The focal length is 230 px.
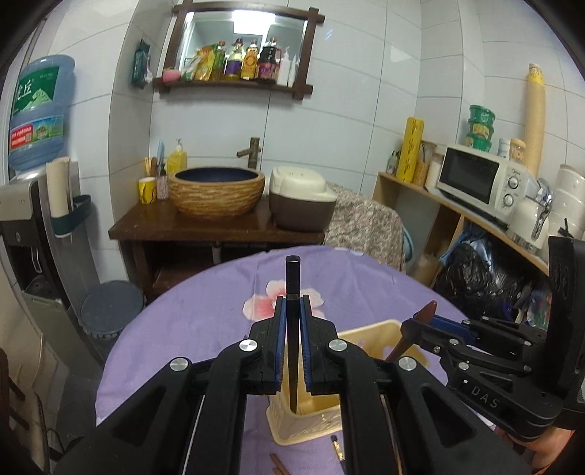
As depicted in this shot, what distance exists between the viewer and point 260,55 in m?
0.73

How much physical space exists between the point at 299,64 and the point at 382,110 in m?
0.54

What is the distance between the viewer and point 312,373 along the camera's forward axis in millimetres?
70

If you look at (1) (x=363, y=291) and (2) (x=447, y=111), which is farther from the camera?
(2) (x=447, y=111)

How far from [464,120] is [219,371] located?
1.31 m

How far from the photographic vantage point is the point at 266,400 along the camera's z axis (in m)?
0.25

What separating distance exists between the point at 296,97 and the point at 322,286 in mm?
918

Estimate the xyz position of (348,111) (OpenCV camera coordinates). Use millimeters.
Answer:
(300, -722, 1030)

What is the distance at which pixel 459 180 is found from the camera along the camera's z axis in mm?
782

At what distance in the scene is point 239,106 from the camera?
912 mm

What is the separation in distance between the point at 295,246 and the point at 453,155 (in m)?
0.85

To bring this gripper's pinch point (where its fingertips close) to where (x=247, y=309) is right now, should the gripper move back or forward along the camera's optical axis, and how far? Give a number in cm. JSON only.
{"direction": "forward", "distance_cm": 27.7}

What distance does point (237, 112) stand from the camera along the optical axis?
924 mm

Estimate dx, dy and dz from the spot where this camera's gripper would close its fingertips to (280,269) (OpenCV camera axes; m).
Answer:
(-0.029, 0.022, 0.396)

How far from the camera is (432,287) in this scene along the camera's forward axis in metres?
0.84

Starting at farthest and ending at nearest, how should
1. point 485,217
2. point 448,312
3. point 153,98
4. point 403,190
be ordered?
1. point 403,190
2. point 153,98
3. point 485,217
4. point 448,312

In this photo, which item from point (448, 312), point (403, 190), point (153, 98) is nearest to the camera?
point (448, 312)

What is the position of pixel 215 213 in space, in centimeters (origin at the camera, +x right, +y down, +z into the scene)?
(-26.4, -10.6, 72.6)

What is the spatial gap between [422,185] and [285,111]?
794mm

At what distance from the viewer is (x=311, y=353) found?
78 millimetres

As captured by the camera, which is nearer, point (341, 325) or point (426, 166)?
point (341, 325)

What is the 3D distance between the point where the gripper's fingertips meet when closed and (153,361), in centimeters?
29.2

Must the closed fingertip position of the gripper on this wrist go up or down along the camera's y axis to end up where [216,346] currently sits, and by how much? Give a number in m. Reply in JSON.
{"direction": "down", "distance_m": 0.128}

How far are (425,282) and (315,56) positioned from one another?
4.314 feet

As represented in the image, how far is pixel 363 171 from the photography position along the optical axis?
1.22 m

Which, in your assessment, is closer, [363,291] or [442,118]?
[363,291]

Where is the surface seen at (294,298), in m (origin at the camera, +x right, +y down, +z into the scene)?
(0.001, 0.028, 0.115)
